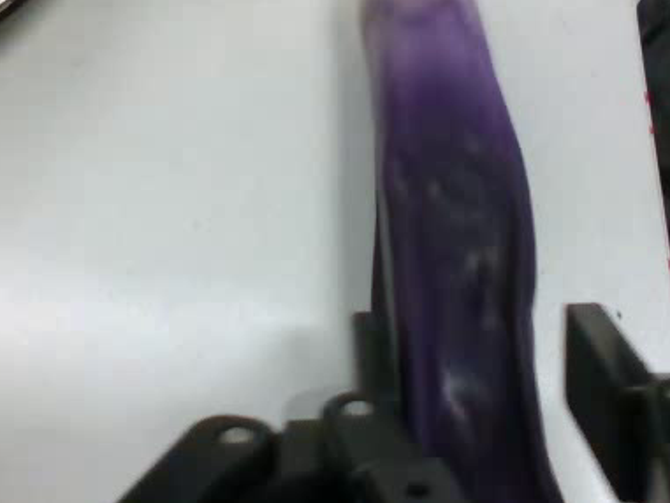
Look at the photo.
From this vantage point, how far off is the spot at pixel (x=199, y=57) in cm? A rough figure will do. 25 cm
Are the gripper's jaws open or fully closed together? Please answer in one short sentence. The gripper's jaws are open.
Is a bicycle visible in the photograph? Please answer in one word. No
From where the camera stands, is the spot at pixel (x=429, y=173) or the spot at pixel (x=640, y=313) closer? the spot at pixel (x=429, y=173)
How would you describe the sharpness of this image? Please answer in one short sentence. The image is somewhat soft and blurry.
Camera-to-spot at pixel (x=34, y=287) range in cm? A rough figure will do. 24 cm
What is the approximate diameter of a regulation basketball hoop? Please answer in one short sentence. A regulation basketball hoop is about 46 centimetres (18 inches) in diameter.
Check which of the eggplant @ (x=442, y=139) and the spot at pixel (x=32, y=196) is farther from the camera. the spot at pixel (x=32, y=196)
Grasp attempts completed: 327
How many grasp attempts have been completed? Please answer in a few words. 327 grasp attempts
